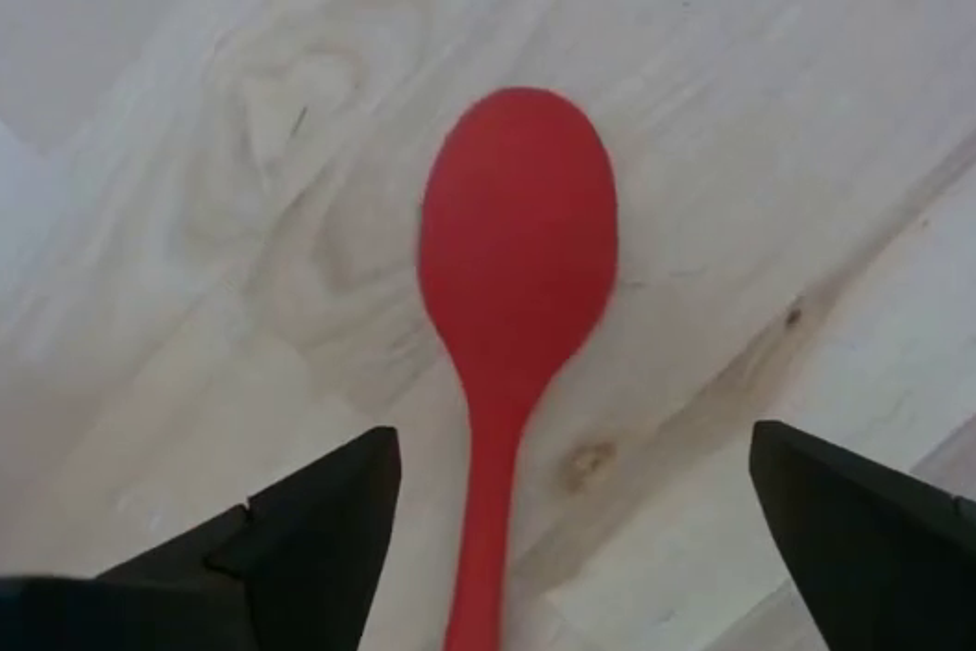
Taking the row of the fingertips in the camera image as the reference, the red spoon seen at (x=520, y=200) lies above it.
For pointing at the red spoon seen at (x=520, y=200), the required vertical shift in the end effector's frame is up.
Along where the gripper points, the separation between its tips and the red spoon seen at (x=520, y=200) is 0.027 meters.
